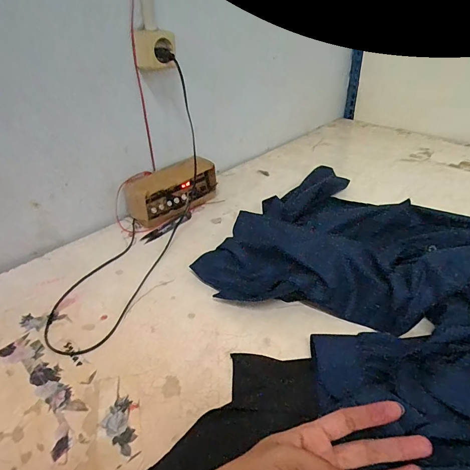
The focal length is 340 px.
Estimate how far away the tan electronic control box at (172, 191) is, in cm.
70.8
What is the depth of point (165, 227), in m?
0.66
